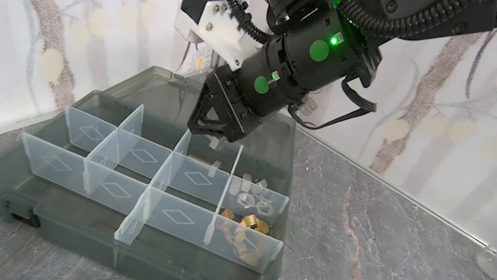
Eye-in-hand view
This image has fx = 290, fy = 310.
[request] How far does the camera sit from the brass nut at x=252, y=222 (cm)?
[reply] Approximately 34.9cm.
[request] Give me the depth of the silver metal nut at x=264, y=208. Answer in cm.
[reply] Approximately 35.4cm.
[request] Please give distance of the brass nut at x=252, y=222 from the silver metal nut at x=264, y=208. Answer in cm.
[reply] Approximately 2.2cm.
